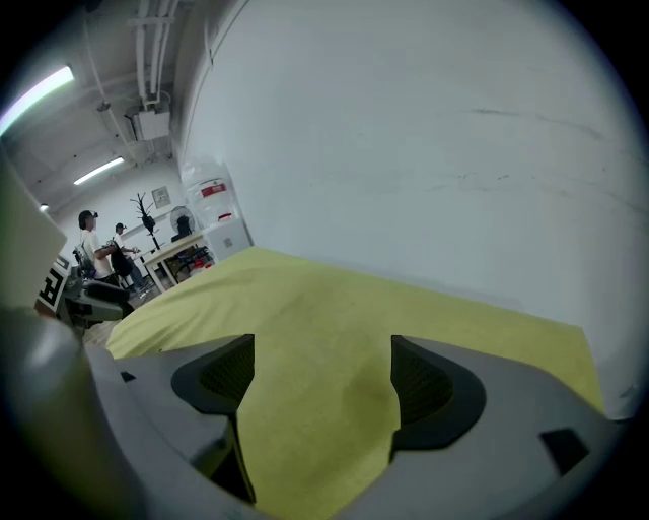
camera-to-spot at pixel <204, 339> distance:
19.4 centimetres
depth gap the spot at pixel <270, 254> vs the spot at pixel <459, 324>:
30.2 centimetres
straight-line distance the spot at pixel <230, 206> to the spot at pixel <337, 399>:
122.5 centimetres
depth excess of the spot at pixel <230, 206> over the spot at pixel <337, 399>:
87.0 centimetres
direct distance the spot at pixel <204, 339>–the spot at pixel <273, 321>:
12.4 centimetres
